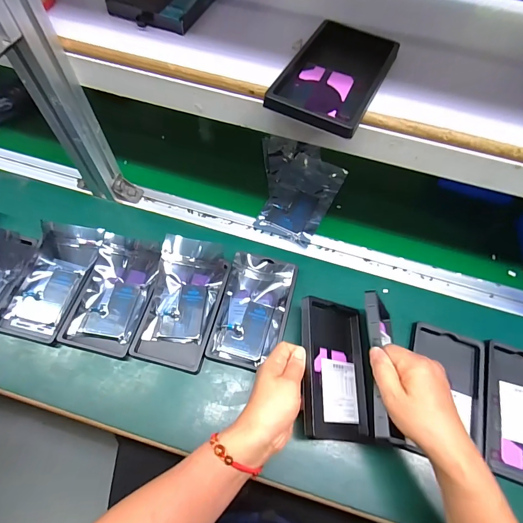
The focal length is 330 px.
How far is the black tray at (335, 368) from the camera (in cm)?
41.0
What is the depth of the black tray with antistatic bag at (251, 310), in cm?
45.7
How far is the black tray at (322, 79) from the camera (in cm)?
35.5
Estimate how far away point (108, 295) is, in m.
0.44
